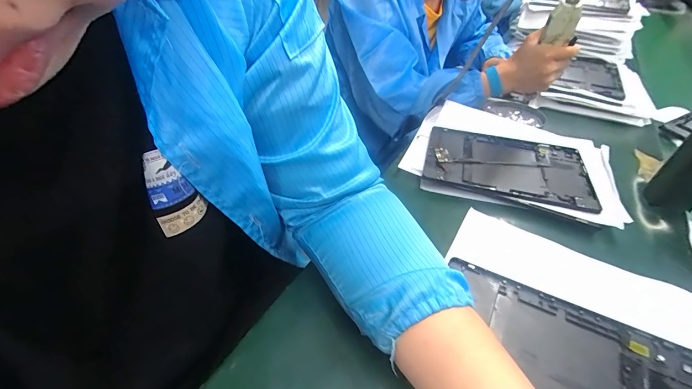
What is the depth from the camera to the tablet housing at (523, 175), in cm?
51.3
